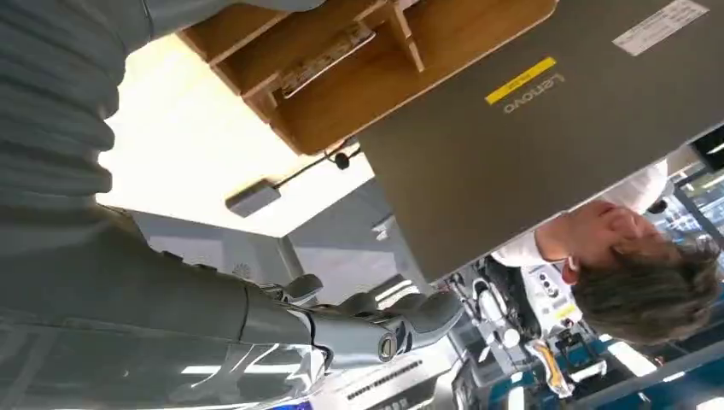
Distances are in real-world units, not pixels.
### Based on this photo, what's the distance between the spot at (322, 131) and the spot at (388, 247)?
roughly 4099mm

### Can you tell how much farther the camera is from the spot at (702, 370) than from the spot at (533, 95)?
roughly 2741mm

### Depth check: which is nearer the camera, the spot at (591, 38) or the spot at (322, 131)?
the spot at (322, 131)

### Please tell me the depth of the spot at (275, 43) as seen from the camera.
roughly 215mm

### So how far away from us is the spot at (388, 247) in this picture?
roughly 4304mm

